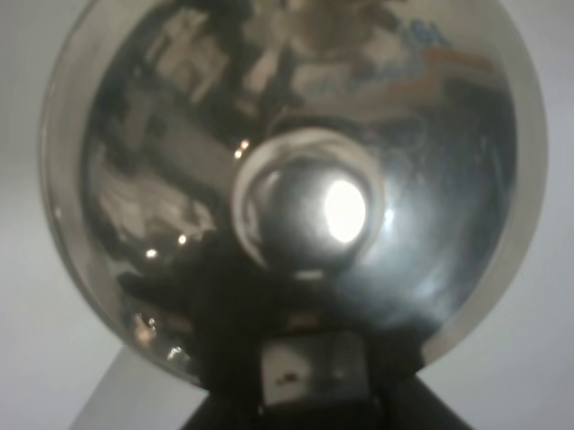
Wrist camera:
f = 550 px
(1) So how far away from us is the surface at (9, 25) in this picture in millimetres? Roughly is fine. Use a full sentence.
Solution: The estimated depth of the surface at (9, 25) from the camera is 168 millimeters.
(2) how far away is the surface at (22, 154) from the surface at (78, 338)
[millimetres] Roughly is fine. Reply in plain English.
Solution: Straight-line distance, the surface at (78, 338) to the surface at (22, 154): 159 millimeters.
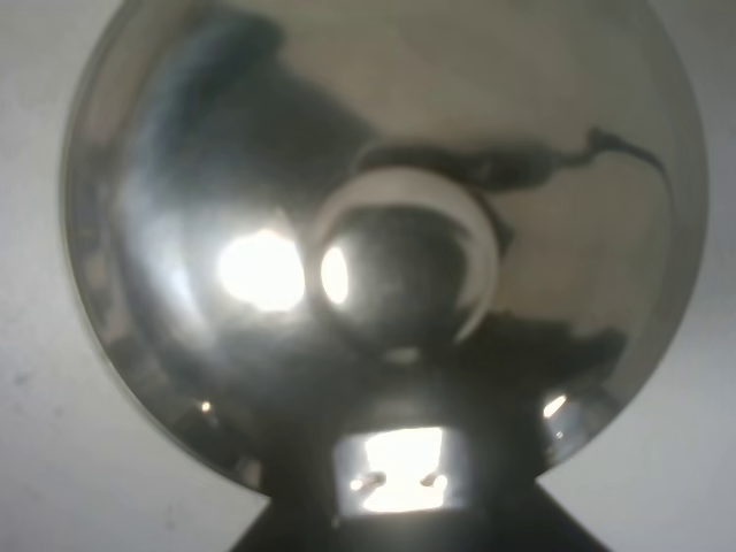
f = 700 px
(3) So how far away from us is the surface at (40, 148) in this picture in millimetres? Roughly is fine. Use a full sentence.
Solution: The estimated depth of the surface at (40, 148) from the camera is 168 millimeters.
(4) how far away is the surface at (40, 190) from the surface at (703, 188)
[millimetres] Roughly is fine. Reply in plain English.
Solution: Straight-line distance, the surface at (703, 188) to the surface at (40, 190): 160 millimeters.
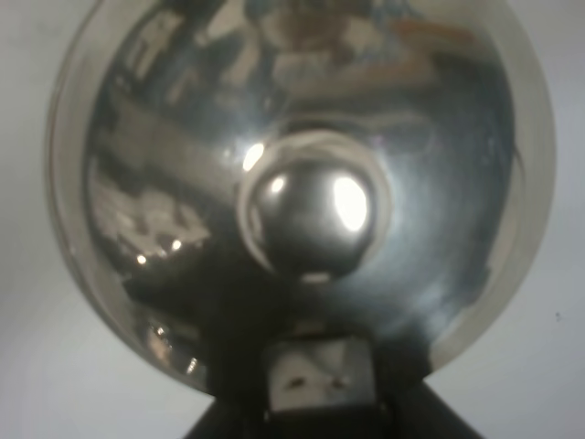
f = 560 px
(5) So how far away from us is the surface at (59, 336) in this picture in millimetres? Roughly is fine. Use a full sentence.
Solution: The estimated depth of the surface at (59, 336) from the camera is 235 millimeters.
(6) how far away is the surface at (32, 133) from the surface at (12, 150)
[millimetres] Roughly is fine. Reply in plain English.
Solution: Straight-line distance, the surface at (12, 150) to the surface at (32, 133): 8 millimeters.
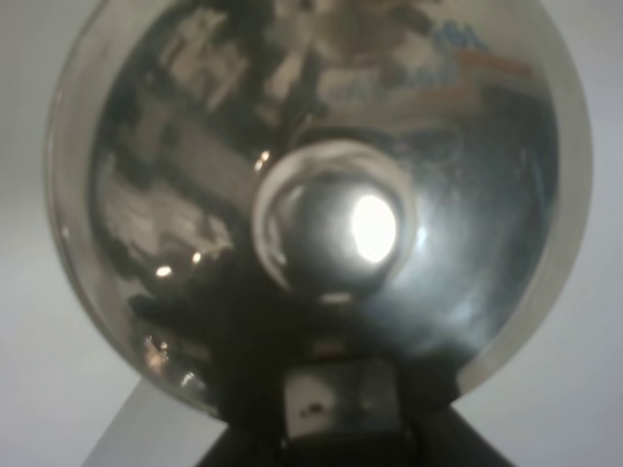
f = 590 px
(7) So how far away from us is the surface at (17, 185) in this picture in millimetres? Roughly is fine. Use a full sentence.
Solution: The estimated depth of the surface at (17, 185) from the camera is 209 millimeters.
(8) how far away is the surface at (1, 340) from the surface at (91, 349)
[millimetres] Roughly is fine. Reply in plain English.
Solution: Straight-line distance, the surface at (91, 349) to the surface at (1, 340): 65 millimeters.
